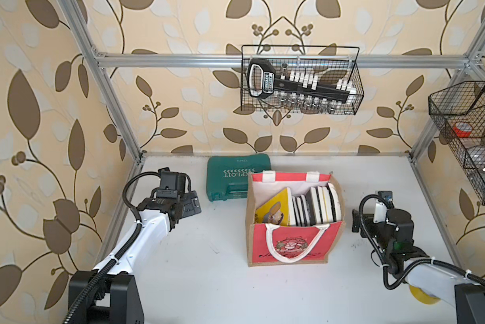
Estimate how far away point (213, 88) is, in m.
1.017
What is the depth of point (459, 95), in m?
0.947
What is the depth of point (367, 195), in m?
0.736
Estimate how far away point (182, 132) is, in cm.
117.4
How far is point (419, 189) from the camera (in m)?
1.109
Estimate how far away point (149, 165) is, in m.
1.201
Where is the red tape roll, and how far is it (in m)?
(461, 129), 0.818 m
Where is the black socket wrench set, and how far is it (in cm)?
(296, 91), 86.6 cm
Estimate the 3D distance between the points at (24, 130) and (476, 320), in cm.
96.3
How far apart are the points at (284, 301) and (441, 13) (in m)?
0.943
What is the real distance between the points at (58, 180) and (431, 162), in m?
1.287
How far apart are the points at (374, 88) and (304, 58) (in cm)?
29.4
